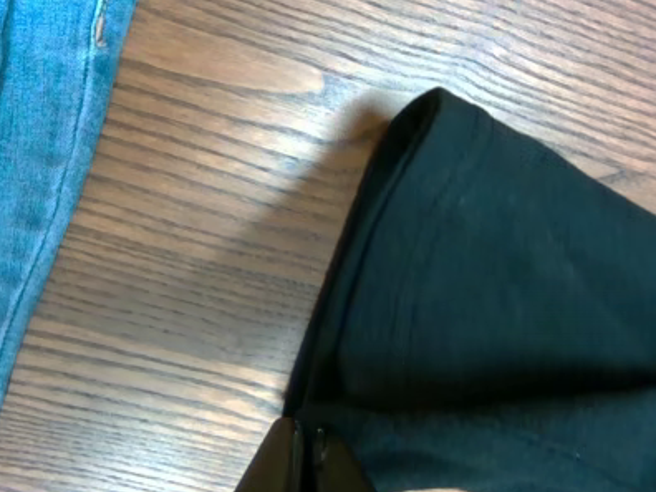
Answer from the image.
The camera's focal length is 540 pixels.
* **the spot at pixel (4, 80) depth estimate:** 185 mm
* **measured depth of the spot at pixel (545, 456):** 238 mm
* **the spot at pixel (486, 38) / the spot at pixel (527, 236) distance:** 80 mm
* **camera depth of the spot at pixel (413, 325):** 228 mm
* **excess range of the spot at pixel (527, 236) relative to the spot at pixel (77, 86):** 35 mm
